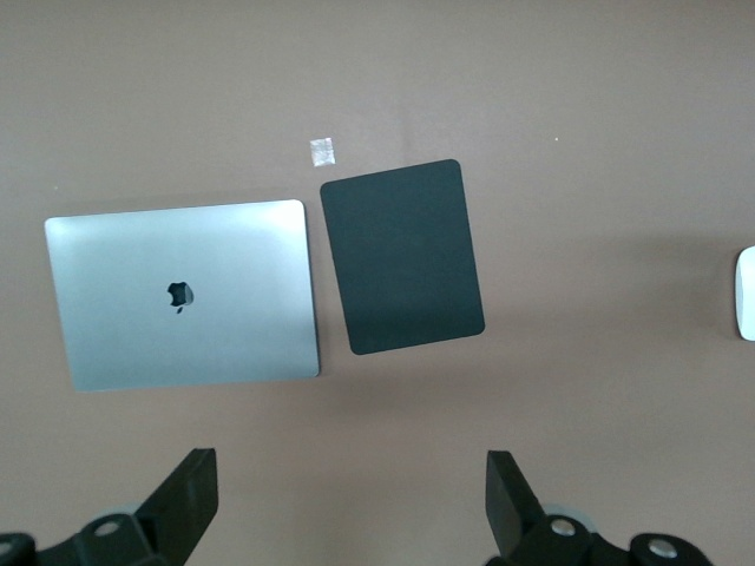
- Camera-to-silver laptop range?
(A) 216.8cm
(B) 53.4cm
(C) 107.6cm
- (B) 53.4cm
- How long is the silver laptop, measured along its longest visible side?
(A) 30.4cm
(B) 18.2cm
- (A) 30.4cm
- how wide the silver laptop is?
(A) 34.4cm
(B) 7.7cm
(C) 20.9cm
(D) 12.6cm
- (C) 20.9cm
